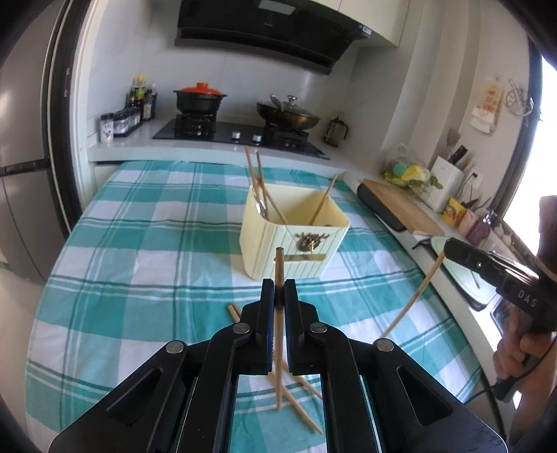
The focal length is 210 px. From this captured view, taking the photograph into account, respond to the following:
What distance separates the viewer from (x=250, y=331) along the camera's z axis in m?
0.08

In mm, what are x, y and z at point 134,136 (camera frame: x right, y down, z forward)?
(-568, -377, 657)

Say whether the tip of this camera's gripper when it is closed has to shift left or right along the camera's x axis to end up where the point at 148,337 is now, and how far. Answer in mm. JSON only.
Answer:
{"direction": "left", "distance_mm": 175}

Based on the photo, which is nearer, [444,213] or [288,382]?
[288,382]

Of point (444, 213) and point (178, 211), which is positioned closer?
point (178, 211)

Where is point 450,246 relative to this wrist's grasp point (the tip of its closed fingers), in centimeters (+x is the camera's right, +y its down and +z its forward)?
(15.5, -2.0, 1.4)

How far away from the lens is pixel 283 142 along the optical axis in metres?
0.93

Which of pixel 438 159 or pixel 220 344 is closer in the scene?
pixel 220 344

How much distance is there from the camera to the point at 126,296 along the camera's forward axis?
264 millimetres

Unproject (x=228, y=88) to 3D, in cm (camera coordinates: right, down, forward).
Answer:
(-27.4, -80.1, 99.8)

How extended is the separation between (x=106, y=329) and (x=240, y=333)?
0.28m

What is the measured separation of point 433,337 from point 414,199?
72.1cm

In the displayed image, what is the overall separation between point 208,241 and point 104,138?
0.63m

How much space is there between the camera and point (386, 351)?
6.1 cm

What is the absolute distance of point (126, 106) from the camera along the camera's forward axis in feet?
2.43

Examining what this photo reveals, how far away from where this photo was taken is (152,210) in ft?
1.43

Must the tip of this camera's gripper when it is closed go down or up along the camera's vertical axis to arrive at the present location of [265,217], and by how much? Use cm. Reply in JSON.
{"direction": "up", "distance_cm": 5.9}

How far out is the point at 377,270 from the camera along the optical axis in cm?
46.8

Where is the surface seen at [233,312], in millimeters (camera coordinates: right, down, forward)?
(-66, 123, 302)

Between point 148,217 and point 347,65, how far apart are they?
4.617 ft

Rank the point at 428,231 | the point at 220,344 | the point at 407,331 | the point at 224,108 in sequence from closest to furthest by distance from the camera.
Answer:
the point at 220,344
the point at 407,331
the point at 428,231
the point at 224,108

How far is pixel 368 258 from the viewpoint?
0.49 meters

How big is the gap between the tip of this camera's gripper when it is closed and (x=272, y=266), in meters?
0.22

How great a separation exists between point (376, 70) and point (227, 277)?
4.170ft

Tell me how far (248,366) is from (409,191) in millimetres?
1071

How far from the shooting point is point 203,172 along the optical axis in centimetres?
63.6

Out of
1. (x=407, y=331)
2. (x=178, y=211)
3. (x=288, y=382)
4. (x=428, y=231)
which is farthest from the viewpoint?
(x=428, y=231)
